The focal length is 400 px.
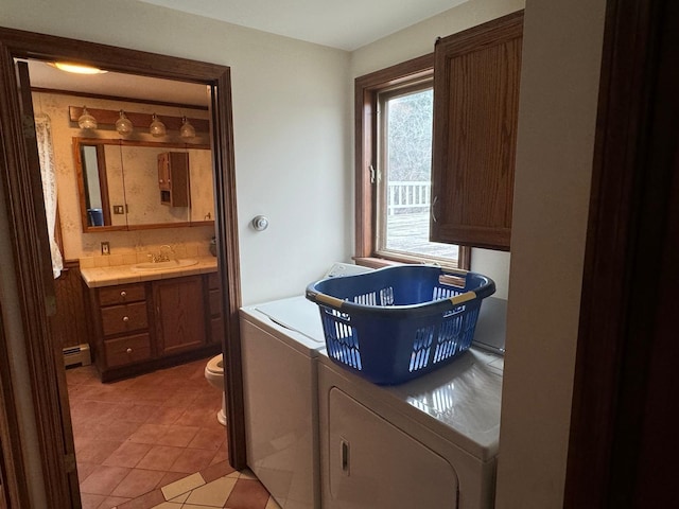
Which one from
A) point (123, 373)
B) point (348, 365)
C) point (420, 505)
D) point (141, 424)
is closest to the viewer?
point (420, 505)

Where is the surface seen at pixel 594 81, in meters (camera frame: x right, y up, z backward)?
(0.36, 0.25, -0.57)

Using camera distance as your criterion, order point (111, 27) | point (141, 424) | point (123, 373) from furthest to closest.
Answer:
point (123, 373), point (141, 424), point (111, 27)

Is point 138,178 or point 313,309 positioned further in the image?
point 138,178

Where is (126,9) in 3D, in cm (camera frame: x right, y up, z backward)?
(-89, 103, -167)

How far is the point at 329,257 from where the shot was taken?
2455 millimetres

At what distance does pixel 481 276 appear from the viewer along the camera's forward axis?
62.0 inches

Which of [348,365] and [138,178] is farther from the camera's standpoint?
[138,178]

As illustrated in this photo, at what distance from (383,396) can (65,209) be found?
10.5 feet

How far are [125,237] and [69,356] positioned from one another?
1.09 meters

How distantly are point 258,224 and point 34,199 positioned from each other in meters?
0.95

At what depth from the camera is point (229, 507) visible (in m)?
1.94

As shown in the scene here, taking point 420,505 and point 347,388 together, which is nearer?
point 420,505

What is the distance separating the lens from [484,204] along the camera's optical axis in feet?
4.38

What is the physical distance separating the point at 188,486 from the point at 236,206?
148 centimetres

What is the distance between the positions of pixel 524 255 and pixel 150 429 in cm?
268

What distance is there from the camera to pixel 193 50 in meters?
1.84

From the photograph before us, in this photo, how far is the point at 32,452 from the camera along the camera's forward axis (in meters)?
1.71

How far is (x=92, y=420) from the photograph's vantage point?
2.67m

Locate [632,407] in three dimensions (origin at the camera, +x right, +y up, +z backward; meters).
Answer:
(0.43, -0.23, -0.59)

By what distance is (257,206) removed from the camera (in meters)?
2.11

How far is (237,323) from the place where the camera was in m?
2.11

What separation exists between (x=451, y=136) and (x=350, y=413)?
3.38ft
